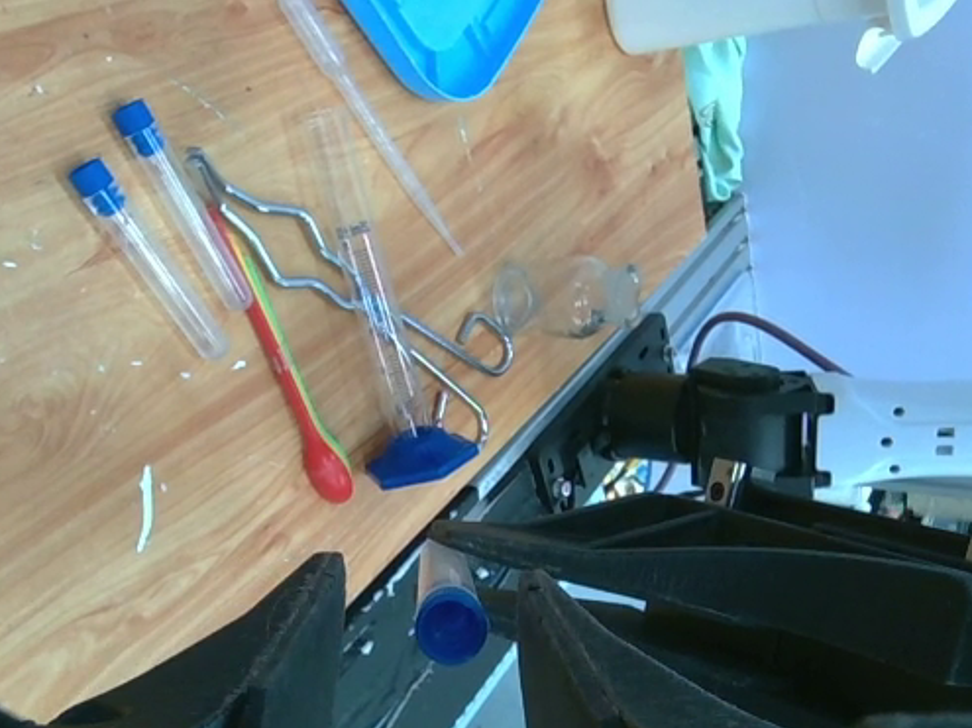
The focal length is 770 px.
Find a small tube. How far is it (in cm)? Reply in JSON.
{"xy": [450, 623], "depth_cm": 13.8}
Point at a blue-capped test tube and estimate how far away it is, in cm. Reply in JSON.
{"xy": [93, 181], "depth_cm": 25.8}
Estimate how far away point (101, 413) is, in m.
0.282
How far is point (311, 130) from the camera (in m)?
0.337
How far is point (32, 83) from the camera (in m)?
0.249
